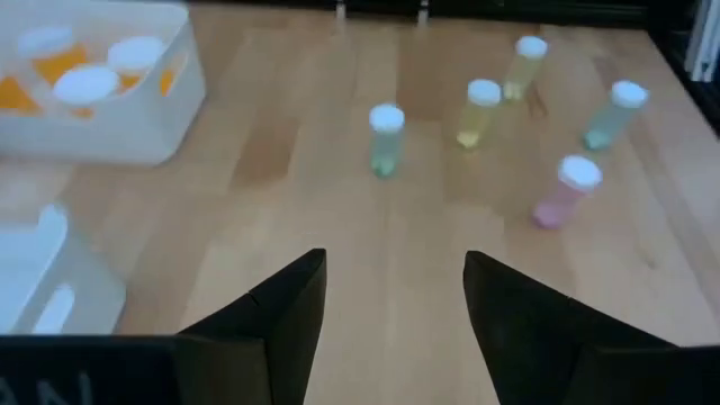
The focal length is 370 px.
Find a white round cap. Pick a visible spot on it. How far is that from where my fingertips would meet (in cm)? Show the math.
Where the fingertips would meet: at (397, 269), depth ~ 11.0 cm
White round cap: at (88, 83), depth ~ 28.2 cm
Forward = object depth - fingertip depth = 28.2 - 11.0 = 17.2 cm
Right of the fingertips ~ -22.6 cm
Down from the fingertips ~ -11.5 cm
Straight-line distance = sqrt(forward**2 + right**2 + down**2) = sqrt(17.2**2 + (-22.6)**2 + (-11.5)**2) = 30.6 cm
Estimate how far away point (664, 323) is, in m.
0.256
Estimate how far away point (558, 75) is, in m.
0.418
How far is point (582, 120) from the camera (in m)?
0.374
